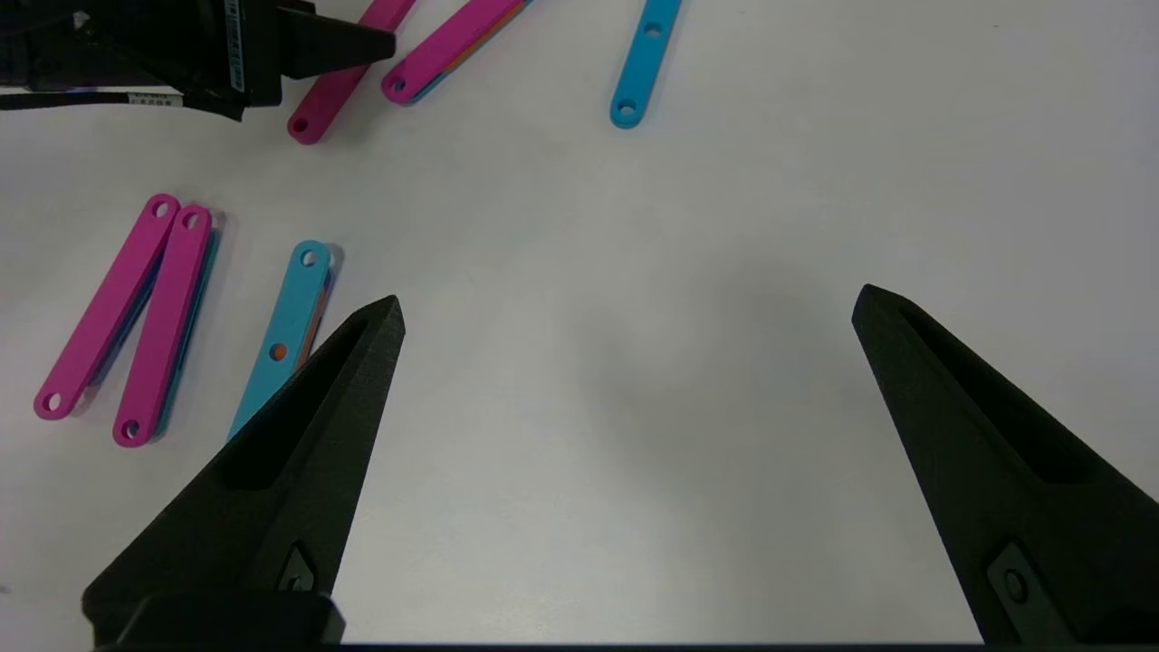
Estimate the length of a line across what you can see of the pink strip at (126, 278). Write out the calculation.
Physical span ~ 12.8 cm
Opposite edges: (47, 419), (173, 197)
Span in pixels = sqrt((173 - 47)**2 + (419 - 197)**2) = 255 px
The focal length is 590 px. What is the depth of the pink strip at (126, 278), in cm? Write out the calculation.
Depth = focal length * physical span / span in pixels = 590 * 12.8 / 255 = 29.6 cm
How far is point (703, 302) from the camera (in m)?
0.289
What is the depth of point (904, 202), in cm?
29.3
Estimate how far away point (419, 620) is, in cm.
26.5
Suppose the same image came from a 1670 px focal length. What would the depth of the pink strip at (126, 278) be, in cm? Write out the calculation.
Depth = focal length * physical span / span in pixels = 1670 * 12.8 / 255 = 83.8 cm
